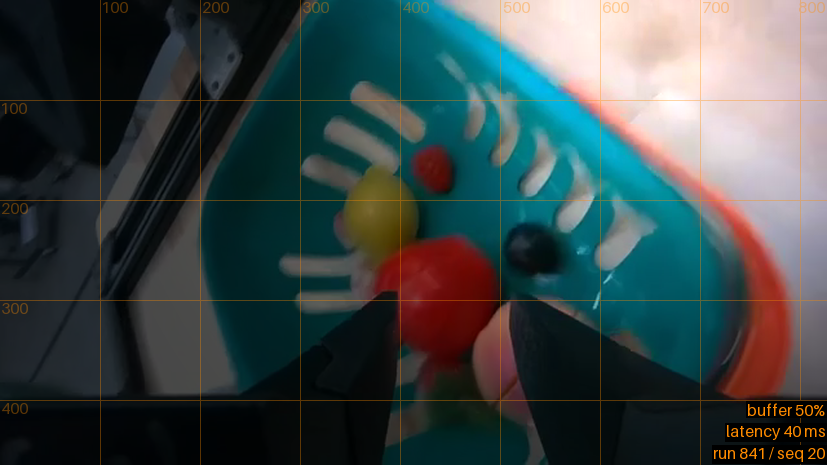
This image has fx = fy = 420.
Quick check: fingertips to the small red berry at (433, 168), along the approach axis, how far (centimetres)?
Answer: Approx. 14.1 centimeters.
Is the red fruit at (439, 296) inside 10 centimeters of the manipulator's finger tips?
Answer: Yep.
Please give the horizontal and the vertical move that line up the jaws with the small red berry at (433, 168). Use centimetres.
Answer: 0.1 centimeters left, 1.0 centimeters up.
